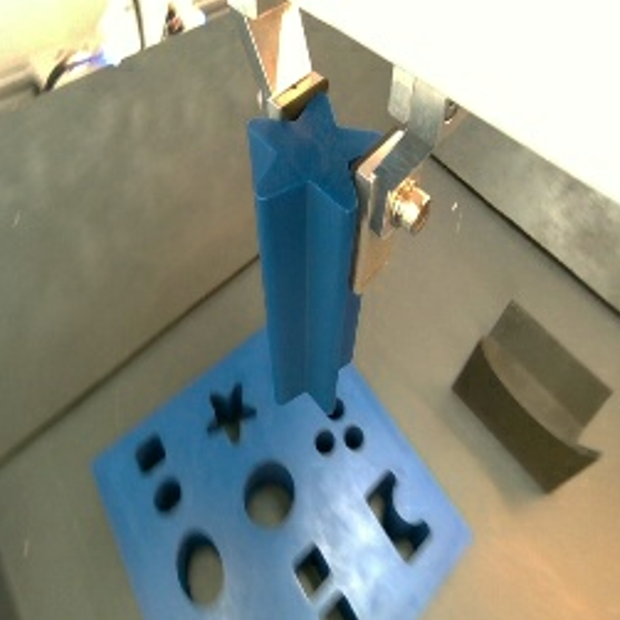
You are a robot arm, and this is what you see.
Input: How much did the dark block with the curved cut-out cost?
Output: I can't tell its price from a photo.
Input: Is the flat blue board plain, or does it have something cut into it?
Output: It has holes of several different shapes cut into it, including a star and circles.
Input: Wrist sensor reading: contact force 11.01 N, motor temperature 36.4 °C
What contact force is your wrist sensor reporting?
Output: 11.01 N
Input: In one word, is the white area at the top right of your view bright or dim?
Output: Bright
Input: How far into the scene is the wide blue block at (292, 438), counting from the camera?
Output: 13.8 inches
